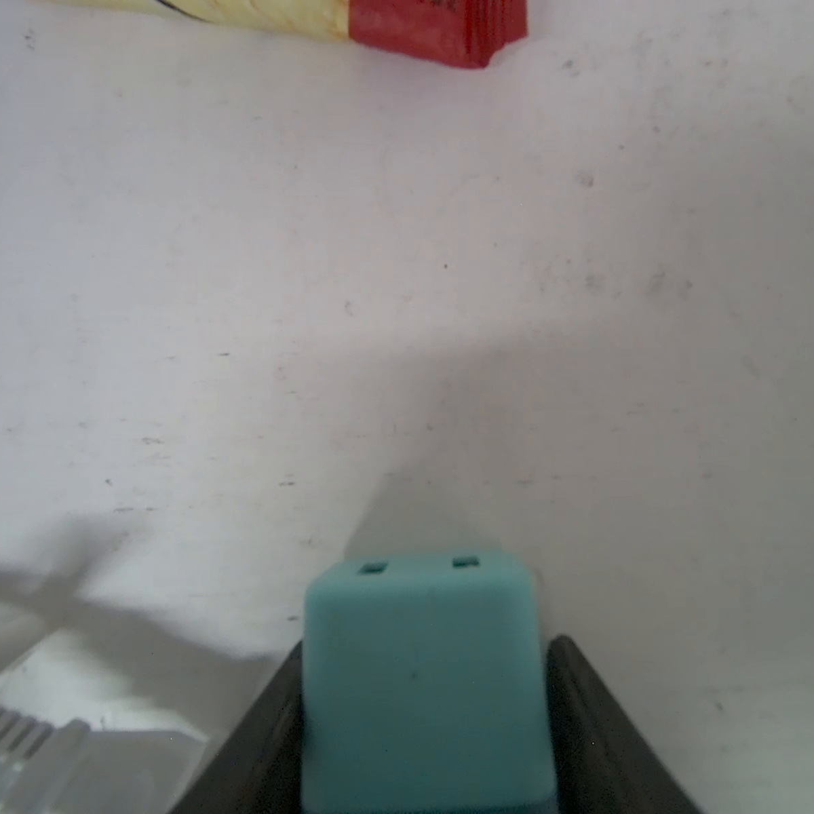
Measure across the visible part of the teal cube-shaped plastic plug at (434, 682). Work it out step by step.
Actual size ~ 4.0 cm
Opposite edges: (303, 682), (544, 682)
Size in pixels = 544 - 303 = 241 px
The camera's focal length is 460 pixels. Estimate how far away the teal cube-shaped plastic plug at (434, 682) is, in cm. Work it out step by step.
Depth = focal length * actual size / size in pixels = 460 * 4.0 / 241 = 7.6 cm
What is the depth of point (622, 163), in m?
0.108
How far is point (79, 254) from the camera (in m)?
0.109
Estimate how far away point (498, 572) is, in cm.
7.9
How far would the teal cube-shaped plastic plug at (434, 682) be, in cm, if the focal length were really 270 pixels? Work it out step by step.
Depth = focal length * actual size / size in pixels = 270 * 4.0 / 241 = 4.5 cm
